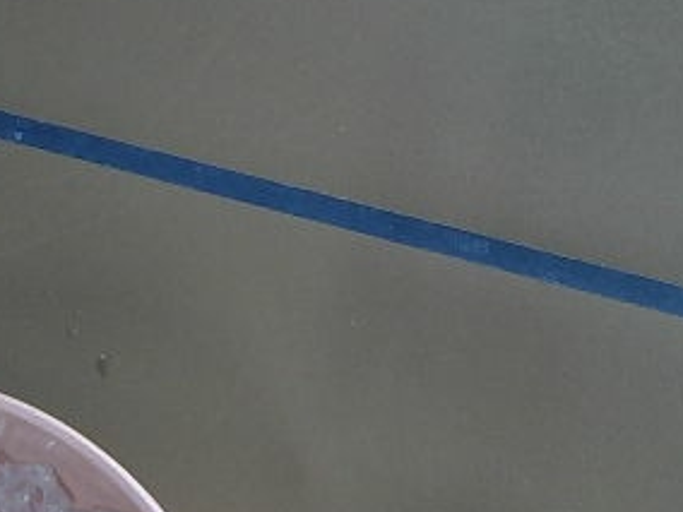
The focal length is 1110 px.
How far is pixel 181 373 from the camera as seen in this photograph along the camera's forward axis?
1.264 ft

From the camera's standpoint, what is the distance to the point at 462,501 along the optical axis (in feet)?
1.192

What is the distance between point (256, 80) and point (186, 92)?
25 millimetres

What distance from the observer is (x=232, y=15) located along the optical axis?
412 millimetres

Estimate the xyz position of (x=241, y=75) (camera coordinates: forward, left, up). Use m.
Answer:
(0.407, 0.035, 0.065)

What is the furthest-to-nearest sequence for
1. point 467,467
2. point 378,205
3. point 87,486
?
1. point 378,205
2. point 467,467
3. point 87,486

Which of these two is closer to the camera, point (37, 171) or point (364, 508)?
point (364, 508)

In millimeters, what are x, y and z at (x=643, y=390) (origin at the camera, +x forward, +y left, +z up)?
(363, -101, -45)

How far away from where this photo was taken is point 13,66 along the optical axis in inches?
16.48

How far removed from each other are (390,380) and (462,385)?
25 mm

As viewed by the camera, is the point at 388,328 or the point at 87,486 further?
the point at 388,328

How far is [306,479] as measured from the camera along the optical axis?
372 millimetres

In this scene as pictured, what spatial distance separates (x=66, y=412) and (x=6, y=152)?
97 millimetres

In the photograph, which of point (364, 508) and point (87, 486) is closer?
point (87, 486)

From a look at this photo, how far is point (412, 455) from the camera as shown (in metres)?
0.369

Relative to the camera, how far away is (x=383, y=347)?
37.8 cm

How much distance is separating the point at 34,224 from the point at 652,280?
21.7 centimetres

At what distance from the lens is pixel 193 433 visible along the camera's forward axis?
38.0 cm

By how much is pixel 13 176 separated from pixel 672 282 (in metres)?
0.235

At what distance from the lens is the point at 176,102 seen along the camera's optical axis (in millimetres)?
407

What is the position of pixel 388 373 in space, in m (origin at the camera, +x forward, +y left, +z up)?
(0.376, -0.016, -0.040)

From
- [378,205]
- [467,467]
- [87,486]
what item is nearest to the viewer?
[87,486]

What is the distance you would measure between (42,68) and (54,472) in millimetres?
155
